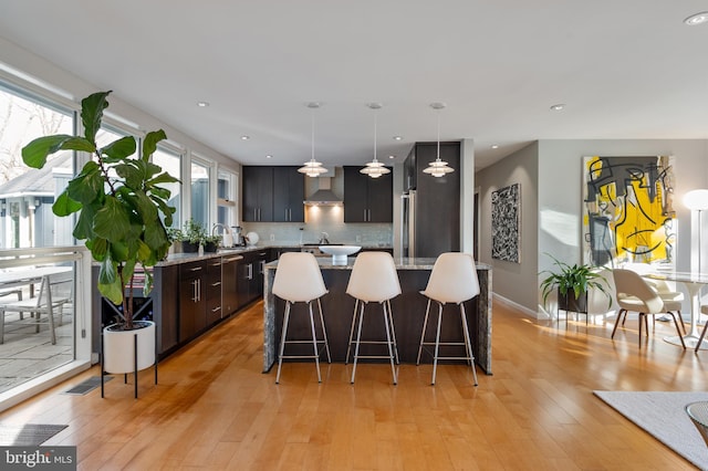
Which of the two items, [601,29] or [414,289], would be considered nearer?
[601,29]

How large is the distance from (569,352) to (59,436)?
434cm

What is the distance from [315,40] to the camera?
2.66m

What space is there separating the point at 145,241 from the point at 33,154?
0.83 metres

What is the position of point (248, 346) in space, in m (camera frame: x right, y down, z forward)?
(-1.14, 1.20, 4.13)

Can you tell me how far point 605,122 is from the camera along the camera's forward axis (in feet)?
15.1

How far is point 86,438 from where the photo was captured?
2256mm

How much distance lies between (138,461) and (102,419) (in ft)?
2.21

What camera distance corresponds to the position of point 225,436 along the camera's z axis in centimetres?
230

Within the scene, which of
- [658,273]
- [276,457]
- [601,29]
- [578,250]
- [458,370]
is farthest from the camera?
[578,250]

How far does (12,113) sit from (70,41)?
75 centimetres

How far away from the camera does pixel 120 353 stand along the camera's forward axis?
280cm

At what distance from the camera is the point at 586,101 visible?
3.86 m

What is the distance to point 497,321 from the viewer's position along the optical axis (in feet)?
17.5

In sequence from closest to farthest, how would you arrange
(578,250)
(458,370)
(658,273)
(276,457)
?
(276,457), (458,370), (658,273), (578,250)

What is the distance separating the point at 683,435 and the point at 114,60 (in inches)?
185

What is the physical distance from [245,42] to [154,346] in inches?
94.4

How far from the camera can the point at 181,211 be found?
5305mm

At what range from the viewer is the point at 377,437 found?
2291mm

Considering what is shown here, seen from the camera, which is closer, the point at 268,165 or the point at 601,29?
the point at 601,29

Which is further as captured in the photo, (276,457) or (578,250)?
(578,250)

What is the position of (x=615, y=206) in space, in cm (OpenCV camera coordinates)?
(365, -41, 535)

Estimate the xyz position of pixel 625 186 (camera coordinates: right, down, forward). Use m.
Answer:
(3.79, -0.69, 5.35)
